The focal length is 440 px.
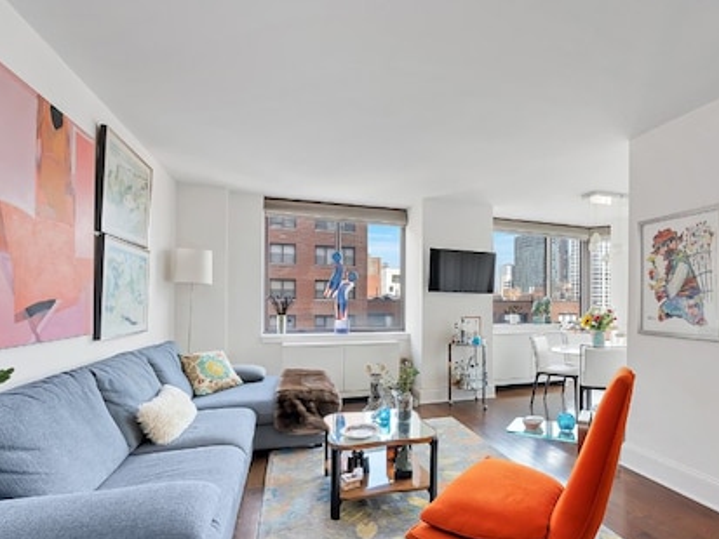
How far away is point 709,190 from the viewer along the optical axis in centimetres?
234

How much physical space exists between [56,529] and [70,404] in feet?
2.80

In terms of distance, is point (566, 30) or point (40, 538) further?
point (566, 30)

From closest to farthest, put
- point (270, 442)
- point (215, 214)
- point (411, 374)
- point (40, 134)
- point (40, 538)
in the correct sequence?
point (40, 538)
point (40, 134)
point (411, 374)
point (270, 442)
point (215, 214)

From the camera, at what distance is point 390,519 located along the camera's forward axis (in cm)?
232

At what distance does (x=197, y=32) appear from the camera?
2164mm

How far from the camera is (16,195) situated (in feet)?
6.83

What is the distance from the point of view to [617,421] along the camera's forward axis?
1.31 m

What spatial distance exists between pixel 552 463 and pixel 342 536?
1.67 meters

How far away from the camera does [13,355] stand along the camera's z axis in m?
2.10

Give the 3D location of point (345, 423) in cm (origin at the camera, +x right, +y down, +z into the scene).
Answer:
(-6, 96, 272)

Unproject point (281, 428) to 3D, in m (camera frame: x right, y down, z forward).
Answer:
(-0.54, 1.18, 3.32)

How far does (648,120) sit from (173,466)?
3.30 meters

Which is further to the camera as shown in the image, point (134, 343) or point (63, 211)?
point (134, 343)

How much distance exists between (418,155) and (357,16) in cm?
177

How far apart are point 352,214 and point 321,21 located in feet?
11.3

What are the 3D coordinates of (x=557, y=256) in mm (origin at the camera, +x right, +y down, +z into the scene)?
(3003, -194, 6265)

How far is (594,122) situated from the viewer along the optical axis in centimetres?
273

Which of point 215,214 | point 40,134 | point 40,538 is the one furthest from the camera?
point 215,214

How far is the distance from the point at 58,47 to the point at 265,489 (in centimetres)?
257

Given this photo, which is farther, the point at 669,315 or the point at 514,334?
the point at 514,334

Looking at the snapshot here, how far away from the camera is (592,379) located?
3.53m

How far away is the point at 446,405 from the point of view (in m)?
4.83
